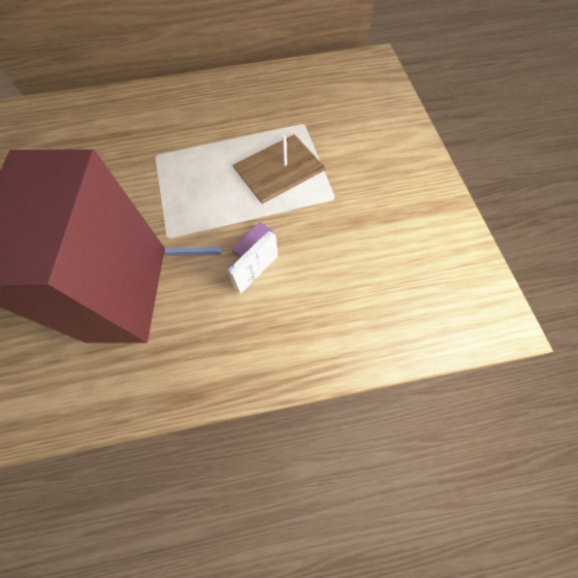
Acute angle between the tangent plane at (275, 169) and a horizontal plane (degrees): 0
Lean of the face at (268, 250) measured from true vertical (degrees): 1
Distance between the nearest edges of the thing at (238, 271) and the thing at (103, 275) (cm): 13.0
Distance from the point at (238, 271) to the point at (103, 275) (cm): 17.5
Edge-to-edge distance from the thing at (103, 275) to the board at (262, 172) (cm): 19.3
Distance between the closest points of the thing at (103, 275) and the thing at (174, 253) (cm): 0.7
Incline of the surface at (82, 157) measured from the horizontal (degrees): 0
